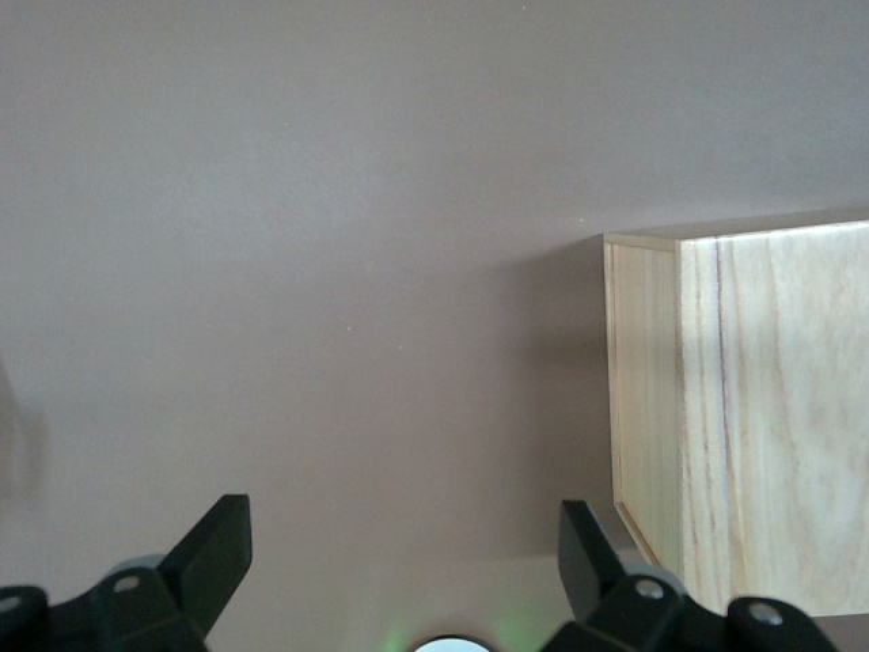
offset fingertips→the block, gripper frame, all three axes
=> The fingertips need to go 0.243 m to the right, 0.050 m up and 0.250 m forward.
